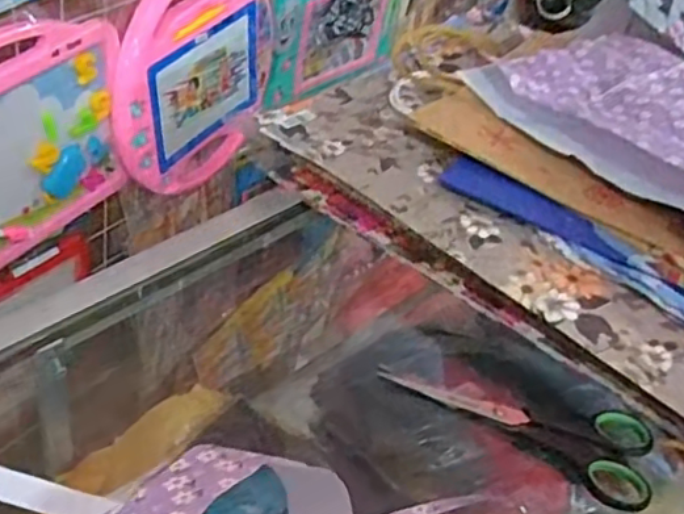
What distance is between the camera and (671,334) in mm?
505

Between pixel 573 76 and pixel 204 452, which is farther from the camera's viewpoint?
pixel 573 76

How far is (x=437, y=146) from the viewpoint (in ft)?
2.045

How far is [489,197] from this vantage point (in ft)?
1.884

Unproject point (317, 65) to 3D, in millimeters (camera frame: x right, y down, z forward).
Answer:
(-42, -271, 1083)

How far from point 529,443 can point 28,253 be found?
568 mm

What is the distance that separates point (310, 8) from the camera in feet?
3.312

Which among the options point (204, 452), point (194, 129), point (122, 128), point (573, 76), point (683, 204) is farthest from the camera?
point (194, 129)

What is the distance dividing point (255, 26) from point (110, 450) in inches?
22.14

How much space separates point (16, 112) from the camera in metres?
0.679

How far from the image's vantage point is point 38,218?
0.757 metres

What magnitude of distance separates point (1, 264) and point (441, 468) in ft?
1.572

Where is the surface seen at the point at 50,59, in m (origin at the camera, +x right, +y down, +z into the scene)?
(-0.281, -0.191, 0.684)

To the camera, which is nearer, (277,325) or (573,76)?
(573,76)

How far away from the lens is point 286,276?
1.379 meters

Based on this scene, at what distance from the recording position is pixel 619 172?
0.590 m

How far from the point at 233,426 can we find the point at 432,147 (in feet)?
0.928

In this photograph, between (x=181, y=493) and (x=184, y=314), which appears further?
(x=184, y=314)

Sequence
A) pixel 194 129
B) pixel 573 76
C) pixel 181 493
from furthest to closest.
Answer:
pixel 194 129 > pixel 573 76 > pixel 181 493

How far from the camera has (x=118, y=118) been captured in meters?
0.781

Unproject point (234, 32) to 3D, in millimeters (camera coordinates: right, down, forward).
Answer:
(-131, -264, 882)

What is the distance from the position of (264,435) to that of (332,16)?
2.074ft

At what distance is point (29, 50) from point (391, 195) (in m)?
0.375
